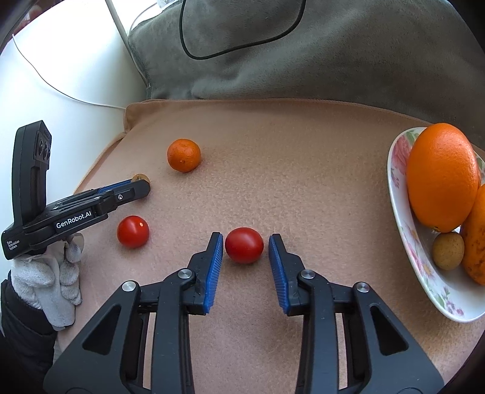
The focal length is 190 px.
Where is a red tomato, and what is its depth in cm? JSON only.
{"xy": [245, 245], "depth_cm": 11.0}
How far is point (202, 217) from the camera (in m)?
0.155
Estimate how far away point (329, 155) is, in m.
0.157
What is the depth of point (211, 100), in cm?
26.4
